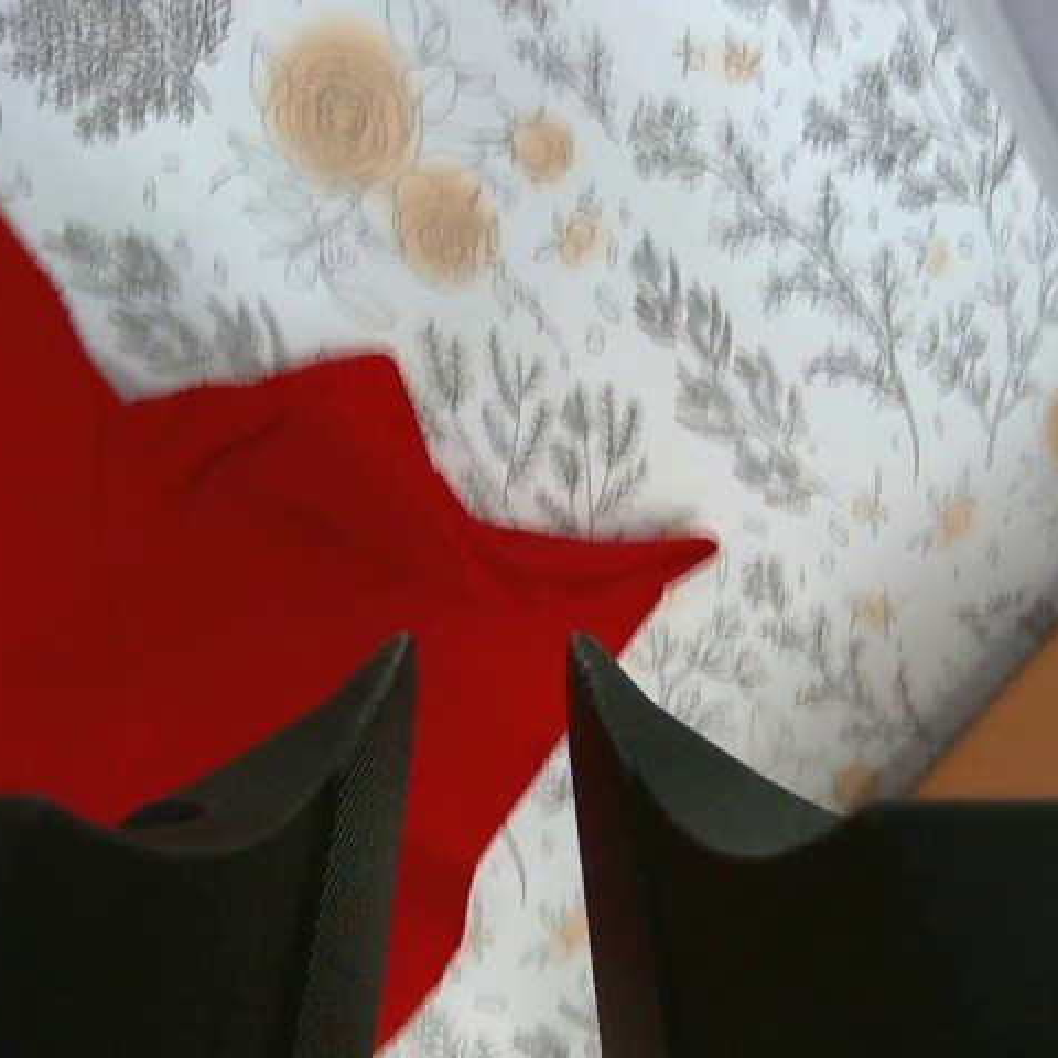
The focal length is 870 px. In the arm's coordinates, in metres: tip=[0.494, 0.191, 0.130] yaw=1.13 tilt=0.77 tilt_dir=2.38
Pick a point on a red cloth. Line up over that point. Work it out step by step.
Red cloth: pixel (67, 594)
Spot straight below the gripper: (382, 548)
Error right in the image ~ -0.087 m
Error up in the image ~ -0.009 m
Image right, in the arm's axes = (cos(yaw), sin(yaw)) = (cos(1.13), sin(1.13)) = (0.427, 0.904)
Image up, in the arm's axes = (-sin(yaw), cos(yaw)) = (-0.904, 0.427)
Move = error right * image right + error up * image up = -0.087 * (0.427, 0.904) + (-0.009) * (-0.904, 0.427) = (-0.029, -0.082) m
Goal = tip + move = (0.494, 0.191) + (-0.029, -0.082) = (0.465, 0.109) m
Length of the move = sqrt((-0.029)**2 + (-0.082)**2) = 0.087 m
Already lined up (within 0.02 m)? 0.087 >= 0.02, so no
